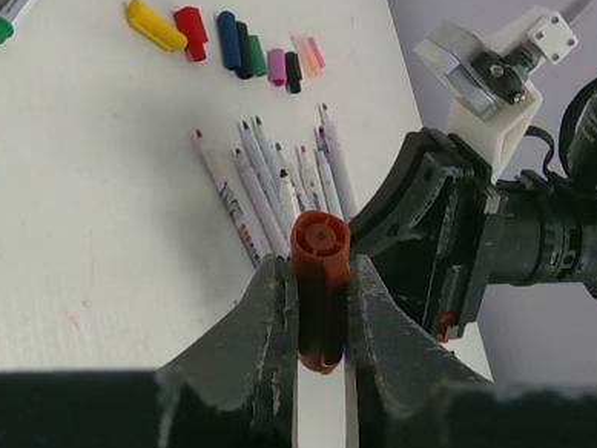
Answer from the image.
[request] Not the pixel distance, the real one: how far is the short orange-red pen cap at x=323, y=258 from the surface at x=479, y=292?
[reply] 20.9 cm
[request] Not the pixel distance, the real one: how far is the surface at x=5, y=63 from the surface at x=332, y=186?
[reply] 28.8 cm
[request] Not the pixel distance, the real one: how far is the surface at x=235, y=155 from the surface at x=527, y=365?
[reply] 59.6 cm
[request] Not the pixel distance, the real one: how far is the surface at x=43, y=26 from the surface at x=395, y=111?
[reply] 49.5 cm
[request] Can you tell how far the short orange-red pen cap at x=323, y=258 is from the camera?
[reply] 11.8 cm
[request] Does the surface at x=332, y=186 appear closer to the camera than the surface at x=5, y=63 in this picture? True or false?
[reply] false
[request] The surface at x=527, y=365 vs the surface at x=43, y=26: is the first one nearer the camera? True or false?
[reply] false
